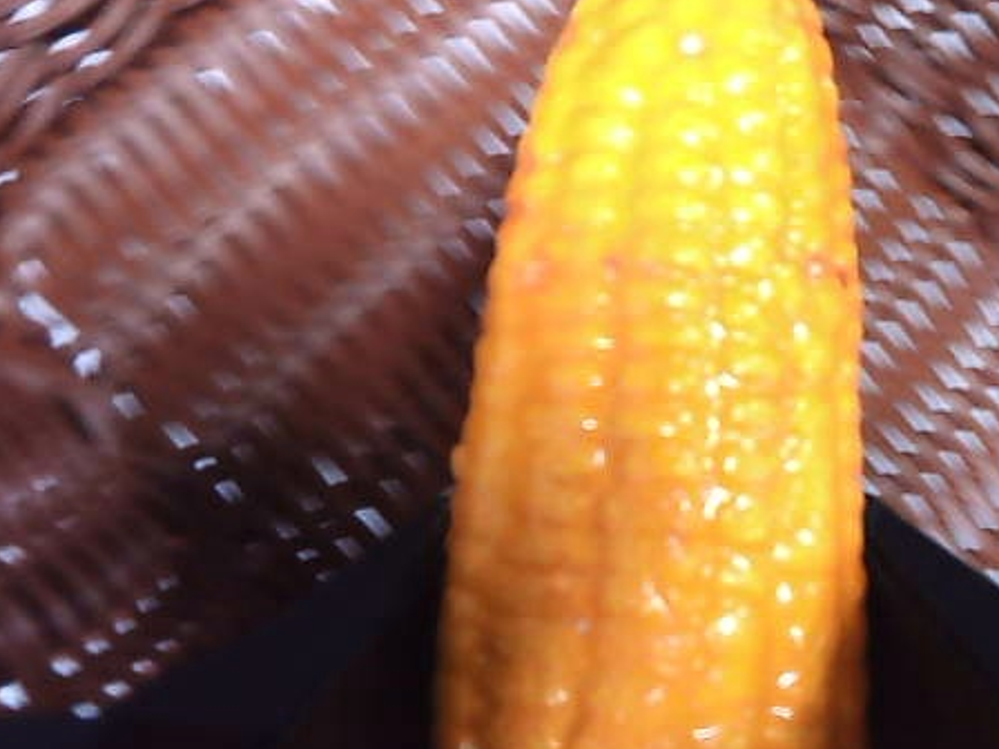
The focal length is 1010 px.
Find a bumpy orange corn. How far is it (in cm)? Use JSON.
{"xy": [667, 384], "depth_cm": 9.7}
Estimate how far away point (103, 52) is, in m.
0.163
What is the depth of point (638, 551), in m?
0.095
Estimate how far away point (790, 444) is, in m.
0.101
